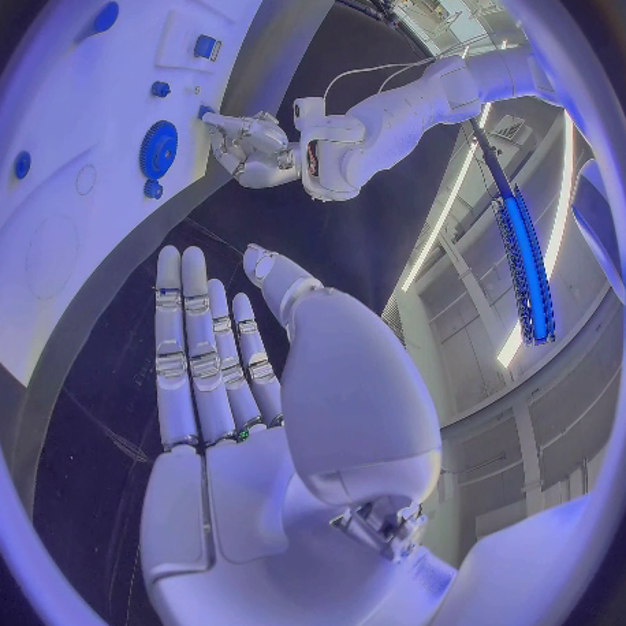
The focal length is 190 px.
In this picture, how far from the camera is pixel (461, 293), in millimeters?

2148

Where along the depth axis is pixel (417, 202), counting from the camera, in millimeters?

1073

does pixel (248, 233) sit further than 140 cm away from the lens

Nope.

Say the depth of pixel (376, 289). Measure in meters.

1.30

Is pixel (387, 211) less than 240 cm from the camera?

Yep.

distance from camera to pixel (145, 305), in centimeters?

55

